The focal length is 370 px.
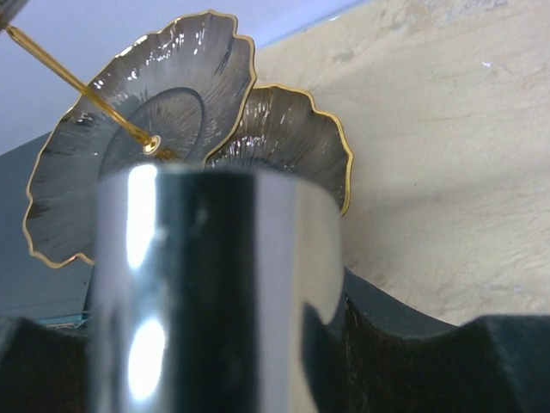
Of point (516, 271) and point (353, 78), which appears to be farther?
point (353, 78)

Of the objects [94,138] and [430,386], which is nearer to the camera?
[430,386]

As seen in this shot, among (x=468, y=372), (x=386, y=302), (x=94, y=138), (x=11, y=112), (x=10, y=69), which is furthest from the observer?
(x=11, y=112)

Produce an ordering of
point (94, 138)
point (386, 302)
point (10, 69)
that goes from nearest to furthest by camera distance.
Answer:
point (386, 302) → point (94, 138) → point (10, 69)

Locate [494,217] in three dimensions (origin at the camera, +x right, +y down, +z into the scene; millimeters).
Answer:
(147, 7, 251)

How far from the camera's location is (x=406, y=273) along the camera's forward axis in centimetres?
26.1

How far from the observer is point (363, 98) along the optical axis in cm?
35.0

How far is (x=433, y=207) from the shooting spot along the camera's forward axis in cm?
27.3

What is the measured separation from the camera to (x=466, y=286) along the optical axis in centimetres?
24.1

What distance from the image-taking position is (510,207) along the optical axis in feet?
0.818

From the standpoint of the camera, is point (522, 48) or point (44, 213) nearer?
point (44, 213)

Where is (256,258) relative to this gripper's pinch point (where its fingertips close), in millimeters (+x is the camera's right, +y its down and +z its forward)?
(2, -9, -84)

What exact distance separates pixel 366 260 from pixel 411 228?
0.040 m

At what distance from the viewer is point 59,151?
0.291 m

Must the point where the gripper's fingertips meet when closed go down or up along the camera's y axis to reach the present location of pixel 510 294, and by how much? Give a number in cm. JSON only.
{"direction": "down", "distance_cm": 3.6}

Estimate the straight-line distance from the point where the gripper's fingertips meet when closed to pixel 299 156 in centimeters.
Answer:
19.2

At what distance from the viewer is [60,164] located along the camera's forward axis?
28.5cm

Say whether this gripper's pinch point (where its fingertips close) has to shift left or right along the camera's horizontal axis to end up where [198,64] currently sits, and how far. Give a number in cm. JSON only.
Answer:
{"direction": "left", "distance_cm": 5.0}

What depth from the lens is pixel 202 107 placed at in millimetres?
251

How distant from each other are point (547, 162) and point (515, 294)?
0.094 metres

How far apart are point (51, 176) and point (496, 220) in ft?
1.051

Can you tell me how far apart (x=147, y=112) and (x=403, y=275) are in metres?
0.226

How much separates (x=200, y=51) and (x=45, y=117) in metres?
0.494

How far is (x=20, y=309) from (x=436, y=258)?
1.334ft

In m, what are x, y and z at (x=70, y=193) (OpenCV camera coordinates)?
(-0.150, -0.010, 0.268)

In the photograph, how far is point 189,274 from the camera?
0.198ft

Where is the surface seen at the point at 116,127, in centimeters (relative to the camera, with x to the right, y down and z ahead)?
(-12.7, -6.3, 29.6)
